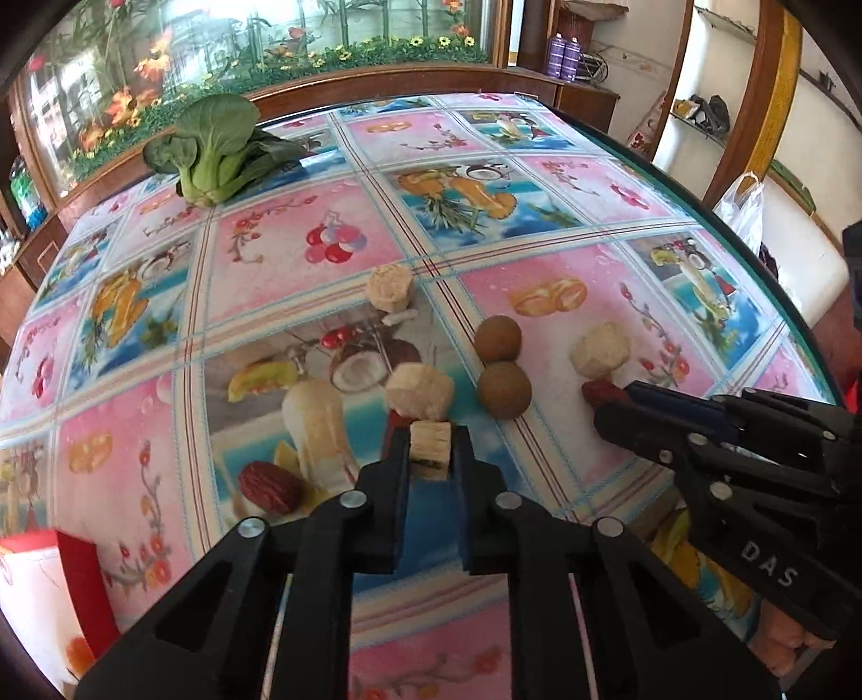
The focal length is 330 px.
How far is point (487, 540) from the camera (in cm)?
6.9
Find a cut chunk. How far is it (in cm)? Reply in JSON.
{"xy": [389, 287], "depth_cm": 15.4}
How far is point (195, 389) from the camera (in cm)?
13.6
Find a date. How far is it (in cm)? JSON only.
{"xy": [270, 488], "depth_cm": 10.4}
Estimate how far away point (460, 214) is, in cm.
21.4
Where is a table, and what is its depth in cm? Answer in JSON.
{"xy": [566, 177], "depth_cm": 26.7}
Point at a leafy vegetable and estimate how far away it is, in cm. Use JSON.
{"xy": [216, 145], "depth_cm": 19.4}
